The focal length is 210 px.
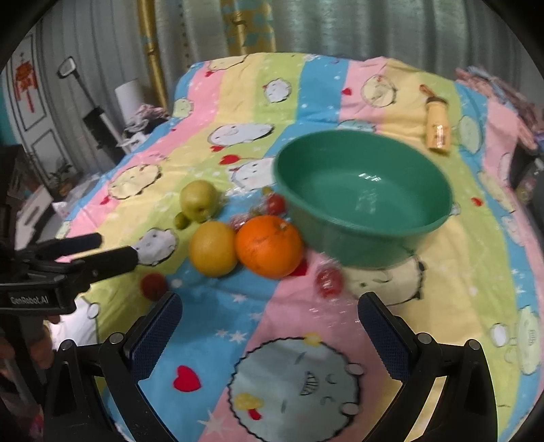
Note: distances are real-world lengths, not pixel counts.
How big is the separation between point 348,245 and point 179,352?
18.1cm

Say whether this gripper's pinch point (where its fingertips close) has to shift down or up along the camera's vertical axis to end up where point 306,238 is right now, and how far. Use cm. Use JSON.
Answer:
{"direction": "up", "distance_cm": 3.1}

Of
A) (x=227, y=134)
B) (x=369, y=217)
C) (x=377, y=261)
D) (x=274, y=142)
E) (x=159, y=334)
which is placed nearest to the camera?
(x=159, y=334)

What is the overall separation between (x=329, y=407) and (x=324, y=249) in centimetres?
14.5

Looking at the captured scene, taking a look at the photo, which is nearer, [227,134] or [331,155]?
[331,155]

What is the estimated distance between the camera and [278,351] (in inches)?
6.08

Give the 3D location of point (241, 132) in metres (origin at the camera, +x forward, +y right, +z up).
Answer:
(0.483, -0.071, 0.253)

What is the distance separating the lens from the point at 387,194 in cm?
26.6

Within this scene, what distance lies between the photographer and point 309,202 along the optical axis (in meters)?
0.279

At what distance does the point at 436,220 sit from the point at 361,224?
0.097 metres

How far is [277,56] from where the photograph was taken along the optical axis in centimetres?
45.7

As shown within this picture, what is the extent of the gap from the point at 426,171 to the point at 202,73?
27.59 inches

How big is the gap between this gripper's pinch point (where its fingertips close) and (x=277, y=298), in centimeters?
6.8

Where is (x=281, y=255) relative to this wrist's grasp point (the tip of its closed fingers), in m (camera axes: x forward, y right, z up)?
(0.052, 0.008, 0.016)

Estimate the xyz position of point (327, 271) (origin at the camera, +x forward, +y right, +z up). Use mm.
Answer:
(184, 52, -36)

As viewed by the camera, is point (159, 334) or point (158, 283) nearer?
point (159, 334)

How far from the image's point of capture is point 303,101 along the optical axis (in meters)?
0.486

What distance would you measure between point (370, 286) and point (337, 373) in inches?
3.66

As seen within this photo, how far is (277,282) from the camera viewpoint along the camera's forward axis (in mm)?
206

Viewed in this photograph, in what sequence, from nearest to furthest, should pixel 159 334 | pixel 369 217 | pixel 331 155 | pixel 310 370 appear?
pixel 159 334 < pixel 310 370 < pixel 369 217 < pixel 331 155

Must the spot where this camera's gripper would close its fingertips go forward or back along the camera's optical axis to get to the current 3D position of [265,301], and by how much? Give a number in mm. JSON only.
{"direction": "forward", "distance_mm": 61}

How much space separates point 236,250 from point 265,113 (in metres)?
0.493

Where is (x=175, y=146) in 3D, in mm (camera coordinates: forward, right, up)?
(479, -248, 227)

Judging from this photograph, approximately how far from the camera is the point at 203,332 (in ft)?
0.564

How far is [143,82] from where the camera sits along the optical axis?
2.887 feet

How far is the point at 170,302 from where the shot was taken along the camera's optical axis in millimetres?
91
